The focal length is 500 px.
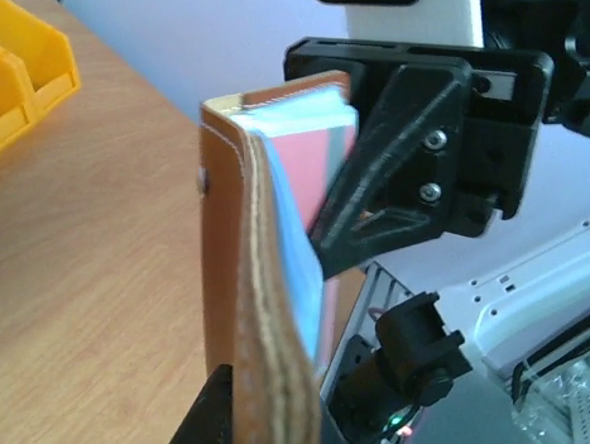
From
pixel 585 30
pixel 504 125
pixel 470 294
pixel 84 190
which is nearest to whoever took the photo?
pixel 504 125

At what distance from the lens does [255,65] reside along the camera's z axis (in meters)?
0.760

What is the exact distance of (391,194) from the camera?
0.187m

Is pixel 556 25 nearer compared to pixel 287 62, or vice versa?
pixel 287 62

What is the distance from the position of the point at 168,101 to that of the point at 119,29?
163 millimetres

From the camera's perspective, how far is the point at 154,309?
47.1 centimetres

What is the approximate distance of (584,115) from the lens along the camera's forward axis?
0.260 metres

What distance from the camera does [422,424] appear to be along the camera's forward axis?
603 mm

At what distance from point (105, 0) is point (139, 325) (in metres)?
0.612

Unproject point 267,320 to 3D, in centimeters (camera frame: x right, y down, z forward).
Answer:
(-0.4, 1.5, 7.8)

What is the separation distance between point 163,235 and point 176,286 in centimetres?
7.0

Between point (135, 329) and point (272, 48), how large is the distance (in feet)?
1.587

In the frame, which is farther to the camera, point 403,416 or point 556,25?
point 403,416

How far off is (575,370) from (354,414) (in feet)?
1.455

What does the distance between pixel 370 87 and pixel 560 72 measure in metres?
0.121

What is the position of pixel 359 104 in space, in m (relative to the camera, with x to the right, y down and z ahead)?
(0.024, -0.043, 0.184)

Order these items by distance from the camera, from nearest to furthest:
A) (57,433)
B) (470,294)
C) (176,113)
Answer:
1. (57,433)
2. (470,294)
3. (176,113)

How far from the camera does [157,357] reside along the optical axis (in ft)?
1.429

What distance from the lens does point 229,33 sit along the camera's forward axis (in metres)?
0.756

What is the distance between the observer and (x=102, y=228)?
1.646ft

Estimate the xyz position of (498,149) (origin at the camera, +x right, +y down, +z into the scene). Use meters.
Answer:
(0.074, -0.026, 0.187)

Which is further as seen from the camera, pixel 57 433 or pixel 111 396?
pixel 111 396

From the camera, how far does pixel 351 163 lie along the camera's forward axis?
15.2 cm
